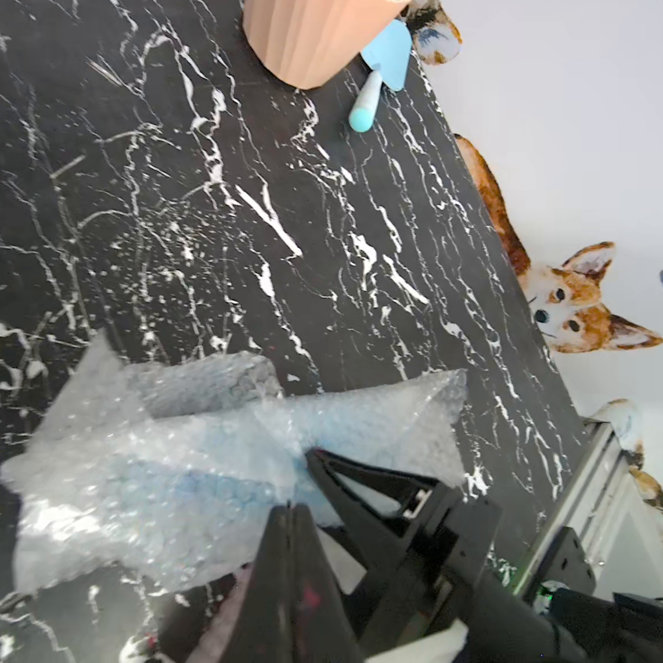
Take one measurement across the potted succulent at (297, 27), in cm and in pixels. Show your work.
Physical size ≈ 13.5 cm
Endpoints: (243, 27), (384, 27)
Apparent size = 384 − 243 = 141 px
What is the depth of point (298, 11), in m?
0.33
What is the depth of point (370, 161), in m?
0.44
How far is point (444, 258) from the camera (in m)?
0.47
